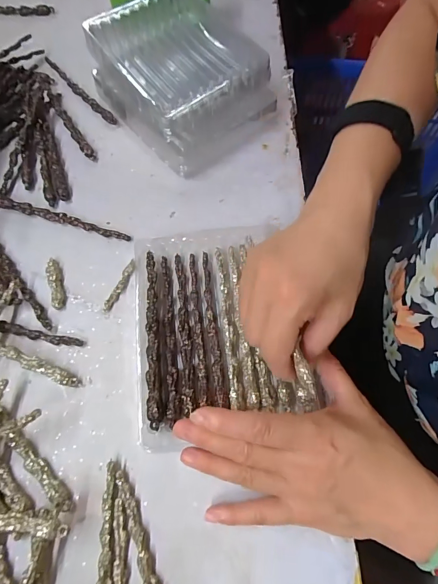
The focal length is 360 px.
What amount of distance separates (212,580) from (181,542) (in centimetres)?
3.1

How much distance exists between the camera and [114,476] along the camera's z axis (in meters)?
0.282

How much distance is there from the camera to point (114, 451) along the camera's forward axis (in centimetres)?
29.3

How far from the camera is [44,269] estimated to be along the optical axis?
35.5 centimetres

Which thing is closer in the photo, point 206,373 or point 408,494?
point 408,494

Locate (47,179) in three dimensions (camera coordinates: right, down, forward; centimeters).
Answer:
(-18.0, -12.1, 38.5)

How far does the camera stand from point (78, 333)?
12.95 inches

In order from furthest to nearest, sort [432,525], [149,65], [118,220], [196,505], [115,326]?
[149,65], [118,220], [115,326], [196,505], [432,525]

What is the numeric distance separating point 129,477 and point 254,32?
0.540 m

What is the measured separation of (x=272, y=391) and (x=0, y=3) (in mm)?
633

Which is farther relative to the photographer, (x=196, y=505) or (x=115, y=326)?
(x=115, y=326)

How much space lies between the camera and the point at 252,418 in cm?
24.5

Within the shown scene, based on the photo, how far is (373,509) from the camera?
0.241 meters

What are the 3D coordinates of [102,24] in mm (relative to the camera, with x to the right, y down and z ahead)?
(-131, -308, 402)

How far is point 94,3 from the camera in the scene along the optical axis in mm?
523

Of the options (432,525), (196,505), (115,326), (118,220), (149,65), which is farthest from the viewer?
(149,65)

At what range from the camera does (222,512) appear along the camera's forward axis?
266 mm

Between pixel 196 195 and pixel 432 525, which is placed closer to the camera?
pixel 432 525

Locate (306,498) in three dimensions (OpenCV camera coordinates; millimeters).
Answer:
(61, 141, 250)

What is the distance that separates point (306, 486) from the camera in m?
0.248

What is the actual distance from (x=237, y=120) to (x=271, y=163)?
64mm

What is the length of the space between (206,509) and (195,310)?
0.154m

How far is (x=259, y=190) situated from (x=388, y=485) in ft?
0.934
